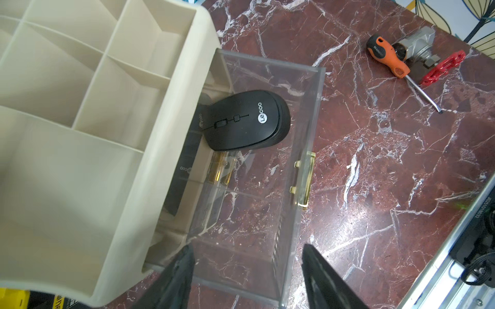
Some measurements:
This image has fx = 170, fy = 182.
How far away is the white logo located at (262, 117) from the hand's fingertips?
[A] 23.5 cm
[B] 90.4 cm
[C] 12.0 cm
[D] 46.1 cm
C
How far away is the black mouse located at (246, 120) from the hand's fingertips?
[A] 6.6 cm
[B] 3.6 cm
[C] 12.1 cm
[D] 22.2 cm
C
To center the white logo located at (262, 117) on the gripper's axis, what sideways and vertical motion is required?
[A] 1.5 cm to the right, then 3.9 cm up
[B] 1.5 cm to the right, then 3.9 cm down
A
